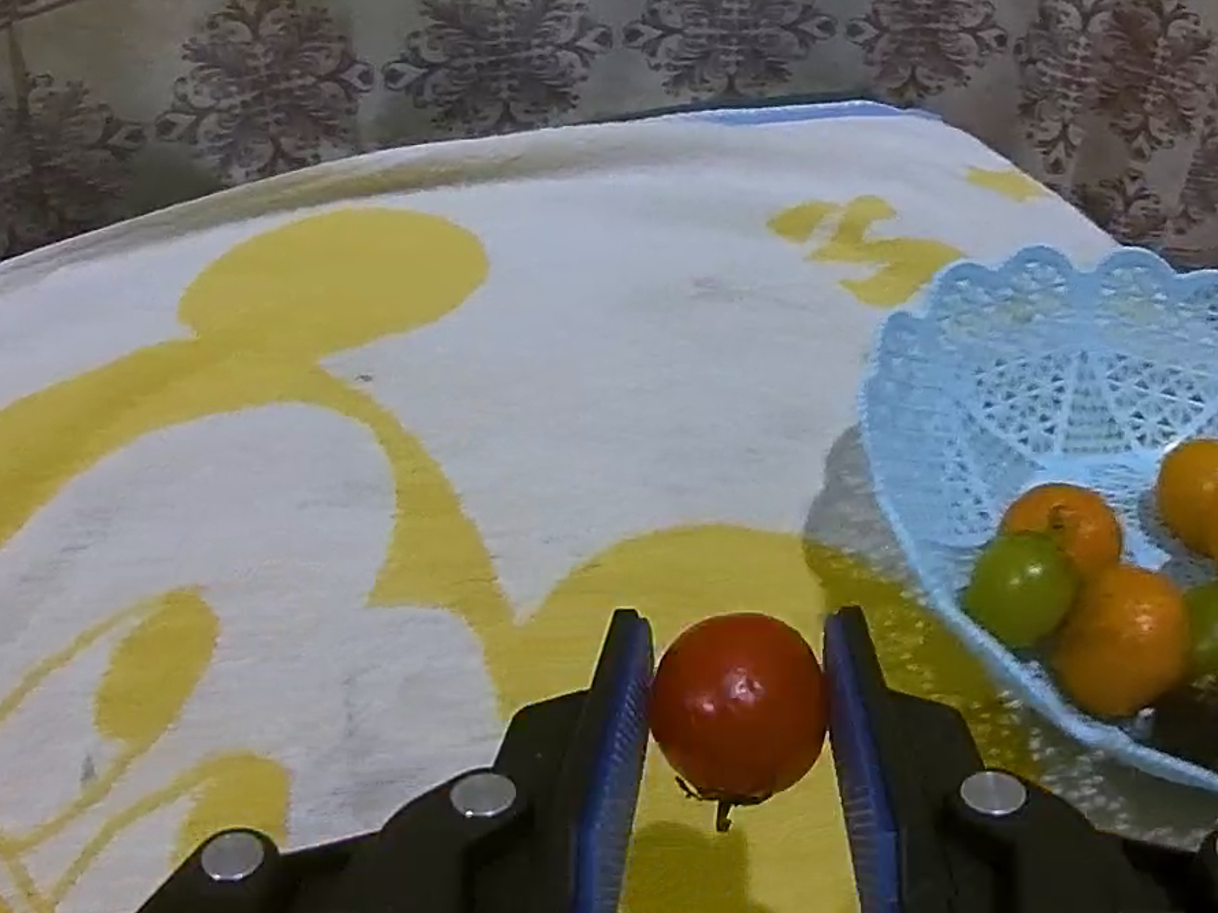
**Question:** Which of the green fruit at pixel <1022, 587> or the red tomato at pixel <734, 711> does not have the other one to its right, from the camera's view?
**Answer:** the green fruit

**Question:** If the red tomato at pixel <734, 711> and the green fruit at pixel <1022, 587> were slid sideways until both sat on one line of sight from the camera, which would block the view of the other, the red tomato at pixel <734, 711> or the green fruit at pixel <1022, 587>?
**Answer:** the red tomato

**Question:** Sweeping the green fruit at pixel <1022, 587> farther from the red tomato at pixel <734, 711>: fingers go on which side of the green fruit at pixel <1022, 587>, right or left, in the camera view?
**Answer:** left

**Question:** When rendering a z-buffer whose values increase with distance from the camera, which has the larger value, the red tomato at pixel <734, 711> or the green fruit at pixel <1022, 587>?
**Answer:** the green fruit

